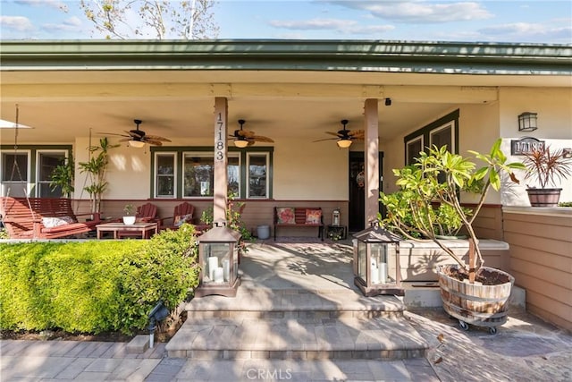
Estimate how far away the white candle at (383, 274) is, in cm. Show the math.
Opposite edges: (382, 262), (383, 283)
Physical size ≈ 24.2 cm
Apparent size = √((383 - 382)² + (283 - 262)²) = 21 px
Focal length ≈ 250 px
Depth = focal length × physical size / apparent size = 250 × 24.2 / 21 = 288.1 cm
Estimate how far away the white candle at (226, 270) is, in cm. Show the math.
Opposite edges: (226, 258), (226, 281)
Physical size ≈ 26.5 cm
Apparent size = 281 - 258 = 23 px
Depth = focal length × physical size / apparent size = 250 × 26.5 / 23 = 288.0 cm
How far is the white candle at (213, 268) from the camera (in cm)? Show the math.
Opposite edges: (212, 256), (213, 280)
Physical size ≈ 27.1 cm
Apparent size = √((213 - 212)² + (280 - 256)²) = 24 px
Depth = focal length × physical size / apparent size = 250 × 27.1 / 24 = 282.3 cm
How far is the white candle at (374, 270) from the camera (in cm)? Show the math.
Opposite edges: (373, 257), (374, 284)
Physical size ≈ 30.0 cm
Apparent size = √((374 - 373)² + (284 - 257)²) = 27 px
Depth = focal length × physical size / apparent size = 250 × 30.0 / 27 = 277.8 cm
